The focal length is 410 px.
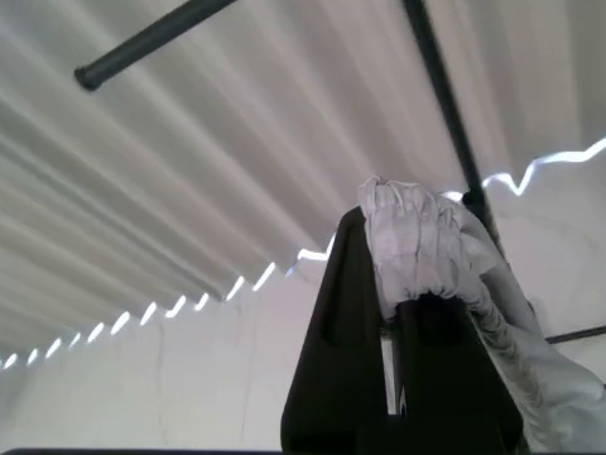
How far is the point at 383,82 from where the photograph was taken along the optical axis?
1.202 metres

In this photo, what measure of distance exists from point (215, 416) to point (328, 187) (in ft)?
3.129

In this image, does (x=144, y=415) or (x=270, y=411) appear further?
(x=144, y=415)

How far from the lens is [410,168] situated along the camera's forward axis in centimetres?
144.7

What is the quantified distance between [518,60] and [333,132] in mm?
583

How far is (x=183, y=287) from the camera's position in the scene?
6.215 ft

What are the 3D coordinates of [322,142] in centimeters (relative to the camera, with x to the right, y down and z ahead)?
(6.8, -28.2, 135.6)

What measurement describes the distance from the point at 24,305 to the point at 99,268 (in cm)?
55.6

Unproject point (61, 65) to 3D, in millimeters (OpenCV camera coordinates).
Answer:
(-661, -447, 1176)

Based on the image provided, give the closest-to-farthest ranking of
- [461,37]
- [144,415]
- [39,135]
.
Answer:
[461,37] < [39,135] < [144,415]

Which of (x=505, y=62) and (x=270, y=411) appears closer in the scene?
(x=505, y=62)

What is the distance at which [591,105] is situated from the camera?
1.188 metres

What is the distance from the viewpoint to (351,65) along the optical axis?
1.162m

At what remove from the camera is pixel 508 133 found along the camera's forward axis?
1.278 metres

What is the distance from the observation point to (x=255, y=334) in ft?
5.523

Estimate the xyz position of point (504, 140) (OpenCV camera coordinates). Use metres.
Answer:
(0.667, -0.286, 1.292)

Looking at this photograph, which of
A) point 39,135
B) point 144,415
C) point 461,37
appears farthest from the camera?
point 144,415

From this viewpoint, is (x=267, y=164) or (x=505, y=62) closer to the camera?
(x=505, y=62)

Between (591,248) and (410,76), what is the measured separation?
74.6 centimetres

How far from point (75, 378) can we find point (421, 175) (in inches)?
77.91

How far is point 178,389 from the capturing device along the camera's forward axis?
173.6cm

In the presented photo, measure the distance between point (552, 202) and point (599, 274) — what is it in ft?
0.980

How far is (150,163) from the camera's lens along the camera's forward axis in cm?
137.5
